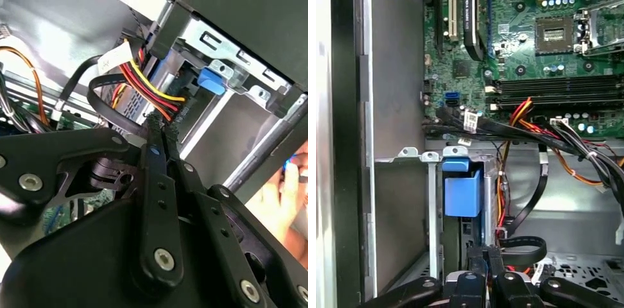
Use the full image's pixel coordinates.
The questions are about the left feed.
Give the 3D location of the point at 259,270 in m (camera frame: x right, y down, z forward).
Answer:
(0.039, 0.043, 0.096)

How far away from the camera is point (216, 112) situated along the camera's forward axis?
6.85 inches

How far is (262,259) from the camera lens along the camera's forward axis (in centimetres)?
9.6

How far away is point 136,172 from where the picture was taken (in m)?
0.109

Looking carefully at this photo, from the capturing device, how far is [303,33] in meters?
0.136

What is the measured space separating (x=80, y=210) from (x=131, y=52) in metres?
0.220

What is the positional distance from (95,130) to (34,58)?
0.685 ft

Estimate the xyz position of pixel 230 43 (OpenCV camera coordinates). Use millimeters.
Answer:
(40, -57, 134)

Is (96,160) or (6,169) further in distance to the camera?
(96,160)

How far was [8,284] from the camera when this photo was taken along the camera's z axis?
1.97 inches

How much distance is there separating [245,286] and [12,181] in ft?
0.219

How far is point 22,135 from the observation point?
8.2 centimetres

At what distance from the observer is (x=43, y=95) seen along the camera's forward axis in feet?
0.939

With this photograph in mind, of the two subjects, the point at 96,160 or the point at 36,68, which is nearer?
the point at 96,160

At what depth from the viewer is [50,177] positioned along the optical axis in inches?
2.91

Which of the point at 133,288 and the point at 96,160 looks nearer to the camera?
the point at 133,288

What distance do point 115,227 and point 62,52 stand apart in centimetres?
25.0
